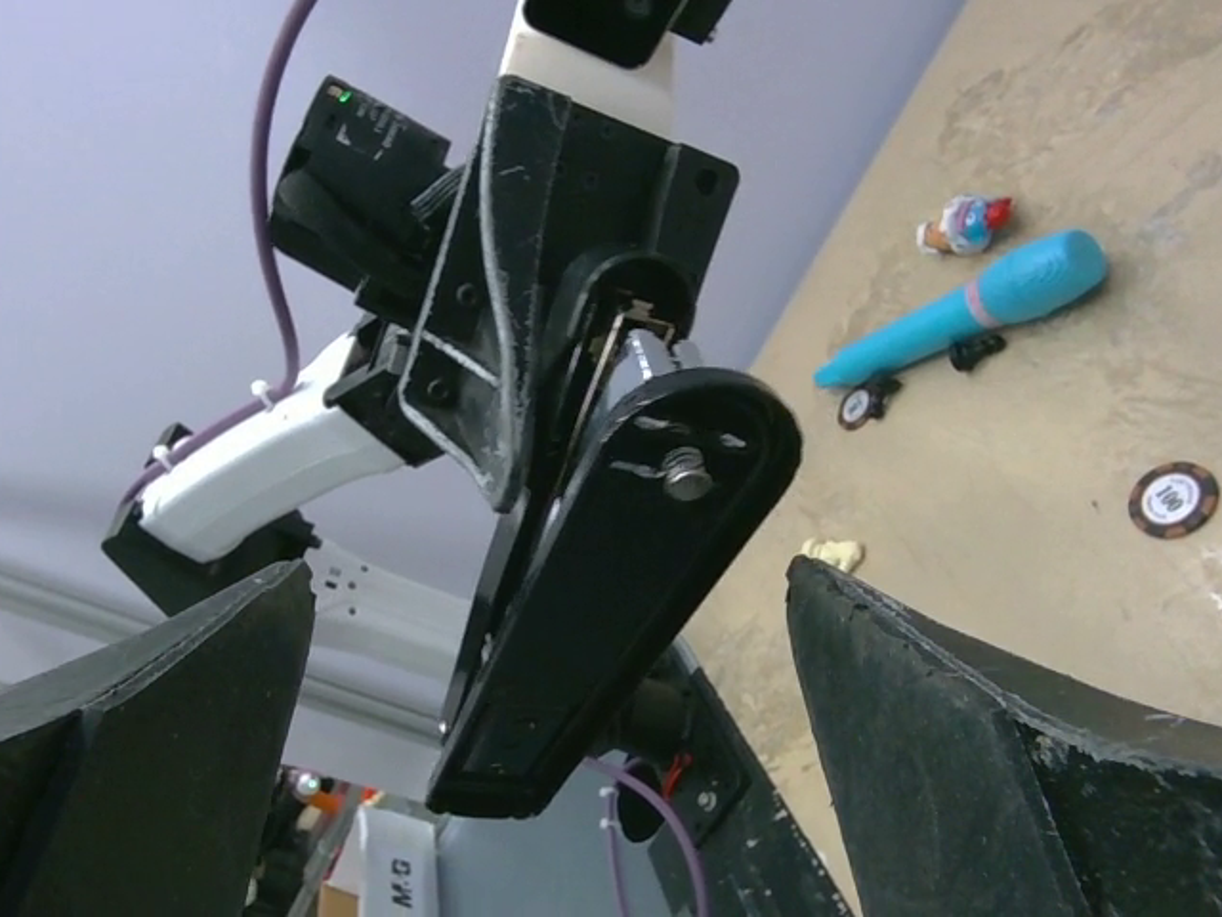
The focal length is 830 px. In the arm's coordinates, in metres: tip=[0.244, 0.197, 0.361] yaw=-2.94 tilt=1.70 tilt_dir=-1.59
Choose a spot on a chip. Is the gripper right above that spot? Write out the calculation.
Chip: at (1175, 497)
Where the gripper would land: right of the image
Gap right in the image ≈ 0.050 m (measured parallel to the ground, though from here the point appears left of the landing spot)
Gap up in the image ≈ 0.221 m
Image right, in the arm's axes = (cos(yaw), sin(yaw)) = (cos(-2.94), sin(-2.94)) = (-0.980, -0.200)
Image up, in the arm's axes = (-sin(yaw), cos(yaw)) = (0.200, -0.980)
Move = gap right × image right + gap up × image up = 0.050 × (-0.980, -0.200) + 0.221 × (0.200, -0.980) = (-0.005, -0.227) m
Target = tip + move = (0.244, 0.197) + (-0.005, -0.227) = (0.239, -0.030) m
Length of the move = √((-0.005)² + (-0.227)²) = 0.227 m
Lined up (within 0.02 m)? 0.227 ≥ 0.02, so no
